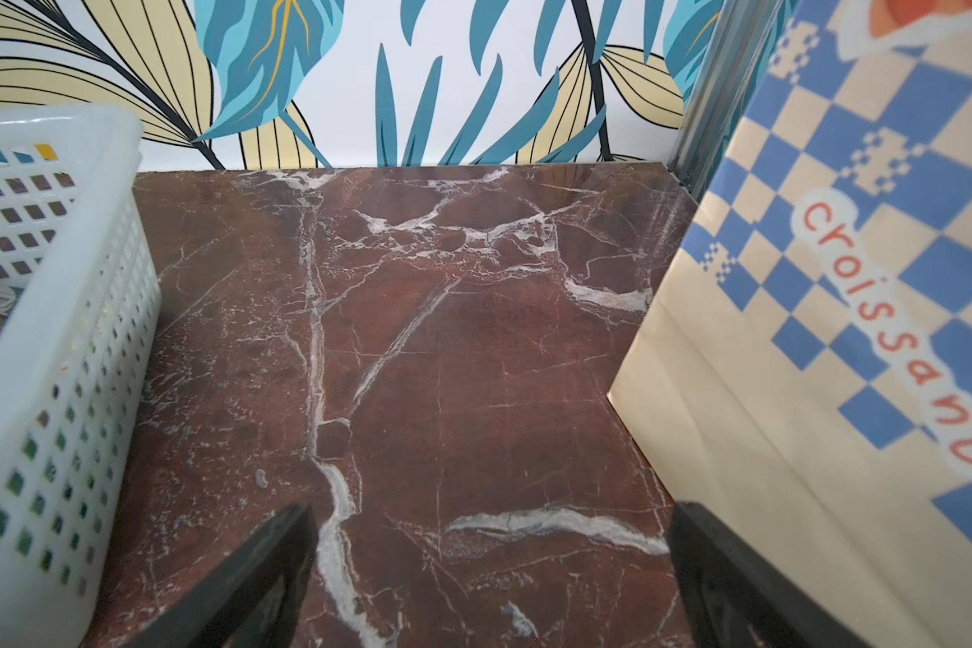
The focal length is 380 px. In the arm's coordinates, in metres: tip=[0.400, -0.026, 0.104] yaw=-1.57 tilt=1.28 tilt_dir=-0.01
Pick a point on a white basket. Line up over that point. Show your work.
White basket: at (48, 163)
Spot straight below the gripper: (483, 607)
Gap right in the picture ≈ -0.246 m
Gap up in the picture ≈ 0.165 m
Picture right, in the arm's axes = (cos(yaw), sin(yaw)) = (cos(-1.57), sin(-1.57)) = (0.001, -1.000)
Picture up, in the arm's axes = (-sin(yaw), cos(yaw)) = (1.000, 0.001)
Move = gap right · picture right + gap up · picture up = -0.246 · (0.001, -1.000) + 0.165 · (1.000, 0.001) = (0.165, 0.246) m
New position = tip + move = (0.400, -0.026) + (0.165, 0.246) = (0.565, 0.220) m
Distance to move = √(0.165² + 0.246²) = 0.296 m
Lined up before the move (within 0.02 m)? 0.296 ≥ 0.02, so no
